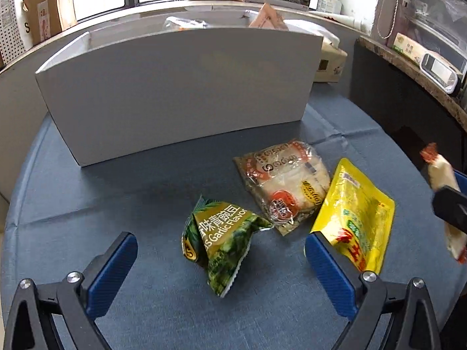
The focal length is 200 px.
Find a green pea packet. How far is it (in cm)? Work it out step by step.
Pixel: (220, 229)
Edges: (187, 220), (243, 258)
Size in the image = sqrt((243 - 187)^2 + (258 - 220)^2) = 68 px
True size ≈ 4.3 cm
Depth = focal length * true size / size in the image = 200 * 4.3 / 68 = 12.6 cm
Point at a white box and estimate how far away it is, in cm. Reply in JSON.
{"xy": [116, 97], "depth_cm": 15.0}
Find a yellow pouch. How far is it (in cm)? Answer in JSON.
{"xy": [356, 214], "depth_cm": 13.9}
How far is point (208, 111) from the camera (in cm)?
19.8
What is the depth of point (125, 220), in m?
0.156
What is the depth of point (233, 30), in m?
0.139
